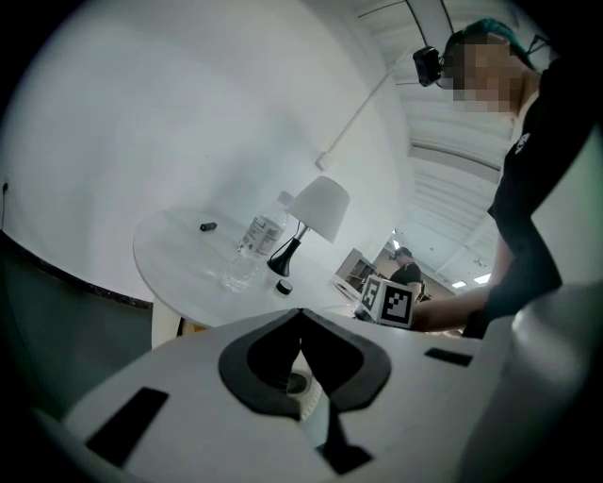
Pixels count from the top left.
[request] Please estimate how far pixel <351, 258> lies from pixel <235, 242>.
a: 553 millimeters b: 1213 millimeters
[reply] b: 1213 millimeters
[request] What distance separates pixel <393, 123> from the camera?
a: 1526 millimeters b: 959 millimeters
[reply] b: 959 millimeters
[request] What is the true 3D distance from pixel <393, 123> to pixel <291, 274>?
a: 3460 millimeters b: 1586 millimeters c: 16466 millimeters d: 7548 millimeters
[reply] b: 1586 millimeters
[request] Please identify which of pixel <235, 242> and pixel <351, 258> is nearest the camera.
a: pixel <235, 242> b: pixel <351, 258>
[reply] a: pixel <235, 242>
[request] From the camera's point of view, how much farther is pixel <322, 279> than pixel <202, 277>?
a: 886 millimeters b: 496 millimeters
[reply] b: 496 millimeters
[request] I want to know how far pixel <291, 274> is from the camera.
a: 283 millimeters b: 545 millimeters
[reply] b: 545 millimeters
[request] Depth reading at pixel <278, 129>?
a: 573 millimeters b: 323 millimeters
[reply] a: 573 millimeters
